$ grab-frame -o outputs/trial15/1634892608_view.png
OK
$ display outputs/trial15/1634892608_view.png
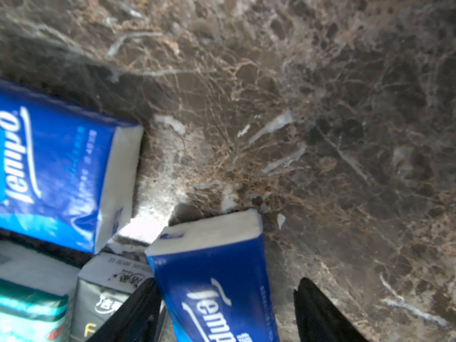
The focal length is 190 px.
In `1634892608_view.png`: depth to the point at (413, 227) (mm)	108
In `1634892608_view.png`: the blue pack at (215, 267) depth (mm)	79
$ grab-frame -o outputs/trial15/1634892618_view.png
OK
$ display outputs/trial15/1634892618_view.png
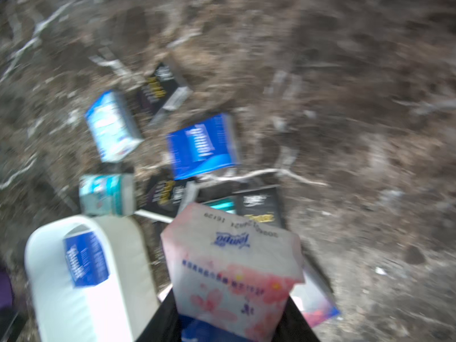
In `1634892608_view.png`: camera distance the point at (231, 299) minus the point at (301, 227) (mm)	-26
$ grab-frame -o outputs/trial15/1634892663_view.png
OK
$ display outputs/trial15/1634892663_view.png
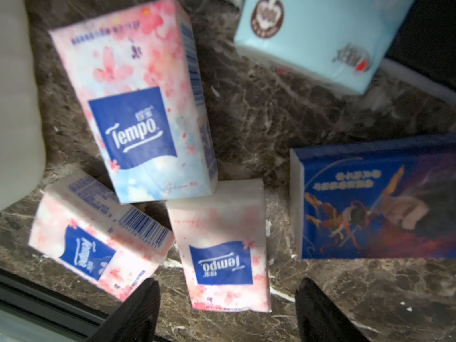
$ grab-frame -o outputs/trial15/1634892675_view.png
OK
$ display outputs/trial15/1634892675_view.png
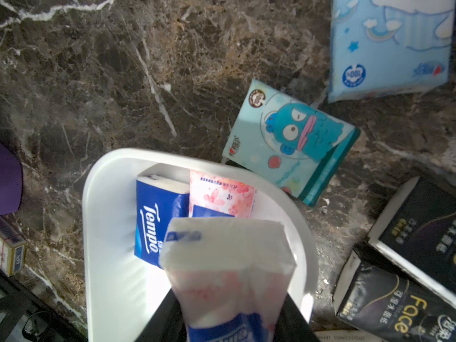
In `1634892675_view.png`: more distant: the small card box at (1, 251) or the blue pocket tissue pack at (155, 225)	small card box
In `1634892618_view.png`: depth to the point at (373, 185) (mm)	184
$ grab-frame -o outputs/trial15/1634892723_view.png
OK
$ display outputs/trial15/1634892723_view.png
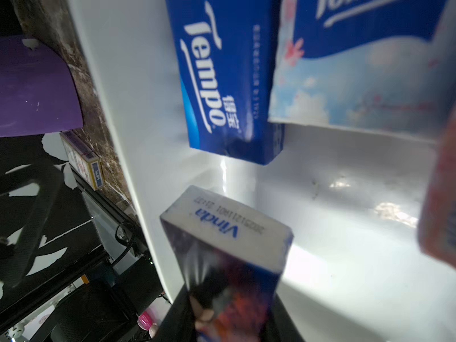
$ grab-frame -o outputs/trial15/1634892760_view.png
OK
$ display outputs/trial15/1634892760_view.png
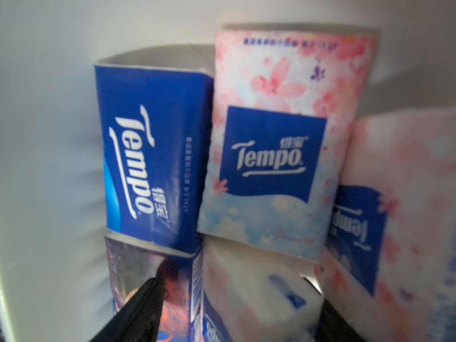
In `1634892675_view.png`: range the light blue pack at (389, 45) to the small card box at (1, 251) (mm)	505
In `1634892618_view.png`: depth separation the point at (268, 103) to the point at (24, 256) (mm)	162
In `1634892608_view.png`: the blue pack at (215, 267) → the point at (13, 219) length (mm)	84
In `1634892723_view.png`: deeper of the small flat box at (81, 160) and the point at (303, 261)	small flat box at (81, 160)
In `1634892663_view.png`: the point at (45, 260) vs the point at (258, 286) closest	point at (258, 286)
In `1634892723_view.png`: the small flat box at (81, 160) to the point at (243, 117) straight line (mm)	317
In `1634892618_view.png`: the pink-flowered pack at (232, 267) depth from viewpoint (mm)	59
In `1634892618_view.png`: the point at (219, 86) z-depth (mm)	229
